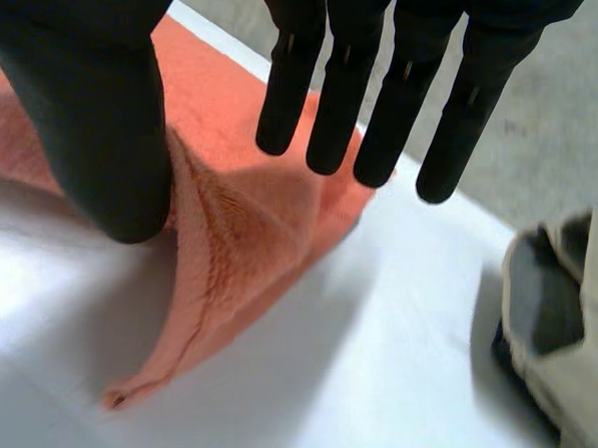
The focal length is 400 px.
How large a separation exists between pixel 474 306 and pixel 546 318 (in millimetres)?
55

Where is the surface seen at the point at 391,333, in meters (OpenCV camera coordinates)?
(0.048, 0.057, 0.205)

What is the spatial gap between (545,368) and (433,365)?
0.177 feet

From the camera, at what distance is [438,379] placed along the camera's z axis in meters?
0.194

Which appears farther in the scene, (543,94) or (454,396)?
(543,94)

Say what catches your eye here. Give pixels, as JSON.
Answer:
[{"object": "towel", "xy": [248, 230]}]

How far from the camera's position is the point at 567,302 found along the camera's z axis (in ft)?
0.749

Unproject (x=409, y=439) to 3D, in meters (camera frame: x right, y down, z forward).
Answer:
(0.045, 0.088, 0.159)

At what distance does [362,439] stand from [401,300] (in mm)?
94

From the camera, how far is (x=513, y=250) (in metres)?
0.280

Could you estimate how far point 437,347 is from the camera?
21.3 centimetres

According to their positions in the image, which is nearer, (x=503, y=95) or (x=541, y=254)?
(x=541, y=254)

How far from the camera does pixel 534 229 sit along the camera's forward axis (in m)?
0.295

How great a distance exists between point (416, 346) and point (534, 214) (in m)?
0.448

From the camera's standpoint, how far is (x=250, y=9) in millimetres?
598

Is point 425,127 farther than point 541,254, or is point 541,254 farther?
point 425,127

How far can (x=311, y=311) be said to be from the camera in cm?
18.9

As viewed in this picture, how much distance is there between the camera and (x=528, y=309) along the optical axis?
0.216 metres
